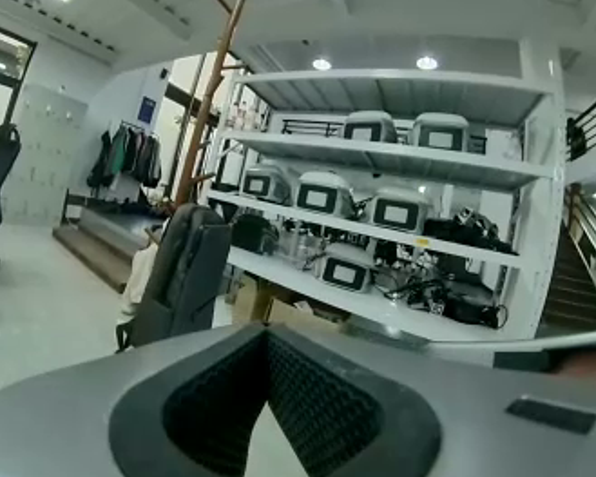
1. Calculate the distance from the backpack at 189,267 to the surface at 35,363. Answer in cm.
117.7 centimetres.
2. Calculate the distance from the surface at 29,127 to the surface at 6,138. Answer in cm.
169.4 centimetres.
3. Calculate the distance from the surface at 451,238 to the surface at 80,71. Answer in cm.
490.5 centimetres.
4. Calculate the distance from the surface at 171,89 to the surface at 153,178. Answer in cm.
207.6 centimetres.
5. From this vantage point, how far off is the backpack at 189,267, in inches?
24.7 inches.
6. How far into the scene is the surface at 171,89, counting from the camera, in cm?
459.3 centimetres.
